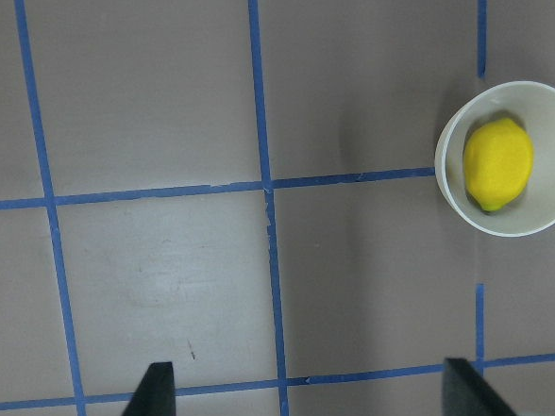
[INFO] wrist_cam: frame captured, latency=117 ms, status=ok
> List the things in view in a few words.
white bowl, yellow lemon-like object, blue grid lines, grey surface, dark gripper tips
> Please determine how far apart the bowl located at [458, 186] and the spot at [127, 210] are. [inches]
14.7 in
> Guess how far the bowl located at [458, 186] is from the lens. [inches]
19.6 in
> 7.6 in — is the lemon located at [497, 164] closer than that to the camera?
no
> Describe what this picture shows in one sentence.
A white bowl holding a yellow, lemon-like object sits on a grey surface marked with a grid of blue lines, with two dark gripper tips at the bottom edge.
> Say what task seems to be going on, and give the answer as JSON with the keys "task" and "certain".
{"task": "placing a yellow lemon-like object in a white bowl, or picking it out", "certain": false}
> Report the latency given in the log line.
117 ms
> Depth to the spot at [127, 210], please. [inches]
19.1 in
